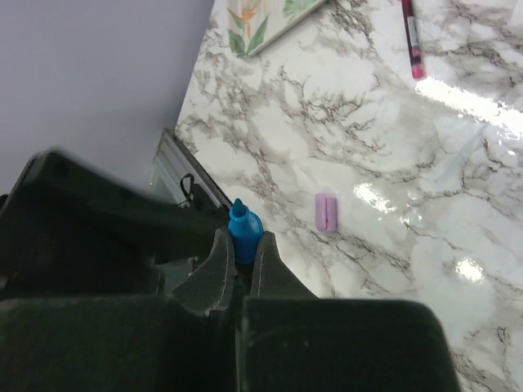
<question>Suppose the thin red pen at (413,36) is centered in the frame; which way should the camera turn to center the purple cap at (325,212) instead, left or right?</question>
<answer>Left.</answer>
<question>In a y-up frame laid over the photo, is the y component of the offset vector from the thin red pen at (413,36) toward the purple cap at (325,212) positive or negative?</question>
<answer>Negative.</answer>
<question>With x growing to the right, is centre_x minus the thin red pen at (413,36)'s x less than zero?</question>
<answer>Yes.</answer>
